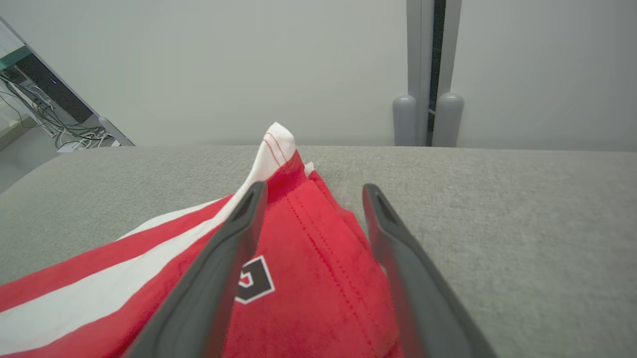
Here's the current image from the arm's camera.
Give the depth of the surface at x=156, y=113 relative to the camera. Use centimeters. Roughly 62.5 cm.
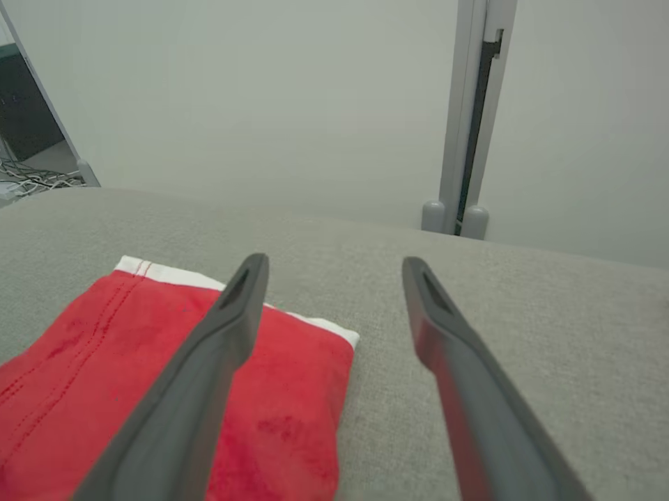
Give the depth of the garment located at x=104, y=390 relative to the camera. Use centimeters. Roughly 15.2 cm.
